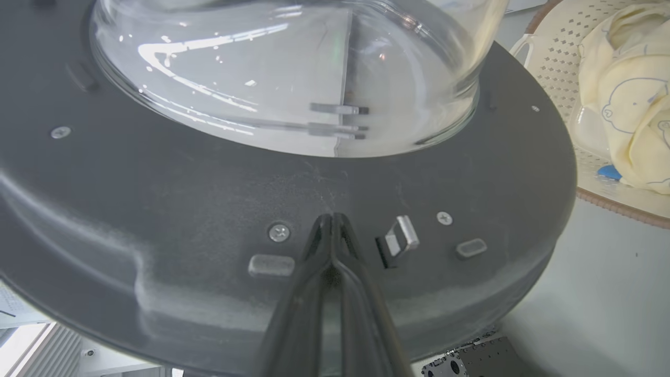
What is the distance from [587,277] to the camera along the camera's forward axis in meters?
0.40

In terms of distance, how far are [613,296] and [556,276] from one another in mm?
85

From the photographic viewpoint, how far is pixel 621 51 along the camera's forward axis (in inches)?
12.01

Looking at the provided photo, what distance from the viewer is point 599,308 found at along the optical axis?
1.259 ft

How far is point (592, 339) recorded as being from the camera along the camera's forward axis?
0.39 metres

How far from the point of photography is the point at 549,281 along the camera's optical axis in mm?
460

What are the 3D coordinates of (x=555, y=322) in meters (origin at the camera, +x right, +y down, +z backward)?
(0.390, 0.237, -0.443)

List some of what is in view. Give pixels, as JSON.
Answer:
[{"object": "metal latch", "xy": [400, 241]}, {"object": "basket", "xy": [555, 74]}]

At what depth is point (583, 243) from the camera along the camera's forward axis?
1.348ft

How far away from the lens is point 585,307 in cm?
40.2

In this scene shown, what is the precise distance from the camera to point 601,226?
0.39 m

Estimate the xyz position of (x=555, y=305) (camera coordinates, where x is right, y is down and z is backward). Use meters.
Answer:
(0.392, 0.207, -0.446)
